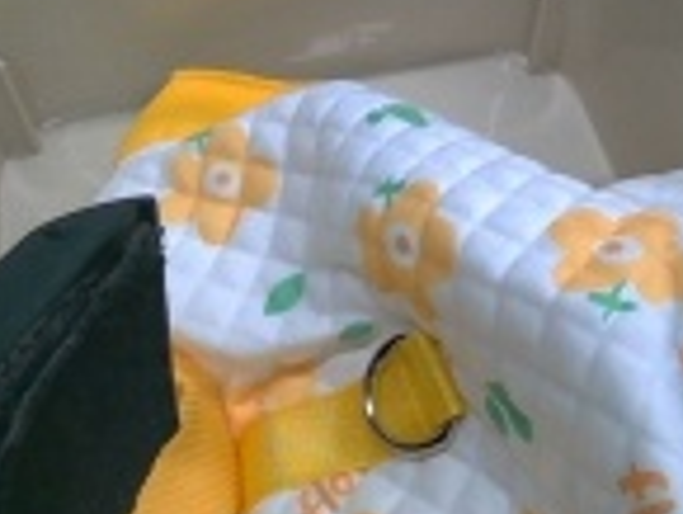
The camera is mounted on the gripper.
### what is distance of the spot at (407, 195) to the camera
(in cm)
I'd estimate 20.2 centimetres.

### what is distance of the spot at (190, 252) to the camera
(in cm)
I'd estimate 24.3 centimetres.

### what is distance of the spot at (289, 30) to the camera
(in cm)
I'd estimate 29.9 centimetres.

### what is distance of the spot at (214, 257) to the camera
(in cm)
I'd estimate 24.1 centimetres.

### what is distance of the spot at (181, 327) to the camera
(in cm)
I'd estimate 23.1 centimetres.

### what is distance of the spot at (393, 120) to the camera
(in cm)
I'd estimate 22.3 centimetres.

